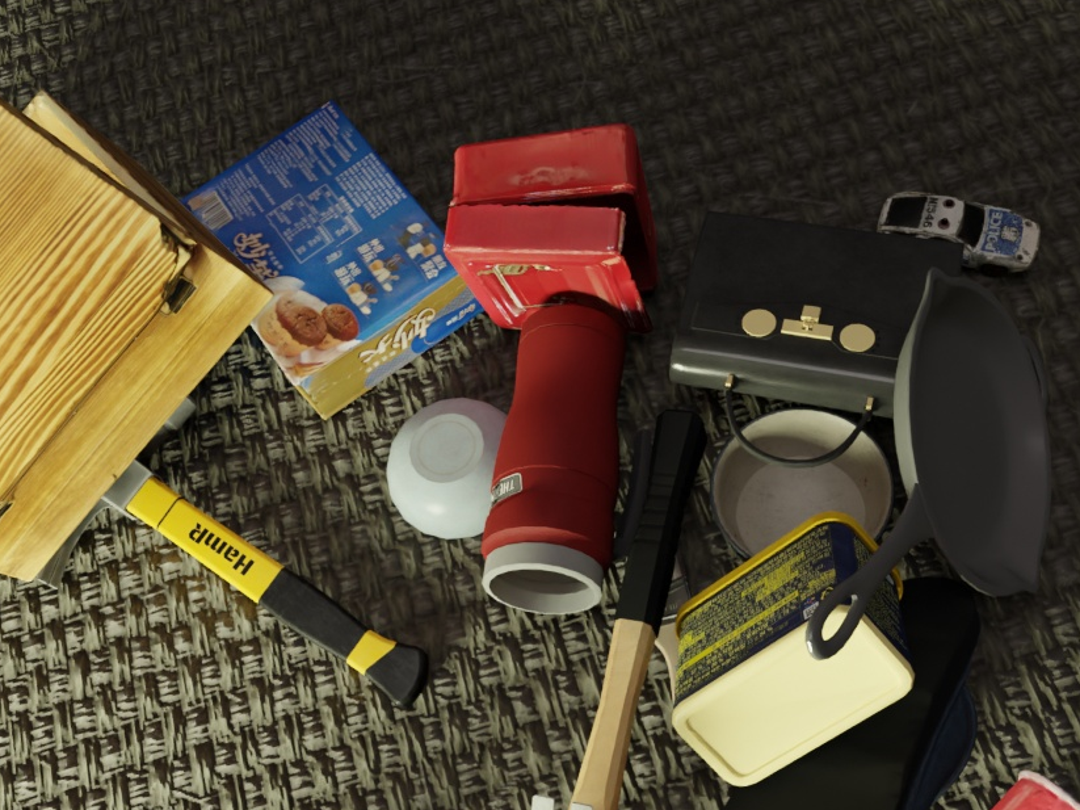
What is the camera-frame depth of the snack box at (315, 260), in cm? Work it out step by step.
Edge pixels: (260, 147), (405, 365)
Real size across the view ≈ 20.1 cm
Size in the image = √((405 - 260)² + (365 - 147)²) = 262 px
Focal length ≈ 1200 px
Depth = focal length × real size / size in the image = 1200 × 20.1 / 262 = 92.1 cm
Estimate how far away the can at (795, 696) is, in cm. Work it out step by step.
Edge pixels: (673, 727), (901, 581)
Real size across the view ≈ 15.7 cm
Size in the image = √((901 - 673)² + (727 - 581)²) = 271 px
Depth = focal length × real size / size in the image = 1200 × 15.7 / 271 = 69.5 cm
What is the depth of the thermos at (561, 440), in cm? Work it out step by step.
Edge pixels: (567, 302), (542, 614)
Real size across the view ≈ 21.1 cm
Size in the image = √((567 - 542)² + (614 - 302)²) = 313 px
Depth = focal length × real size / size in the image = 1200 × 21.1 / 313 = 80.9 cm
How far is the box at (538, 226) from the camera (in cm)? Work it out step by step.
Edge pixels: (445, 229), (655, 230)
Real size across the view ≈ 14.5 cm
Size in the image = √((655 - 445)² + (230 - 229)²) = 210 px
Depth = focal length × real size / size in the image = 1200 × 14.5 / 210 = 82.9 cm
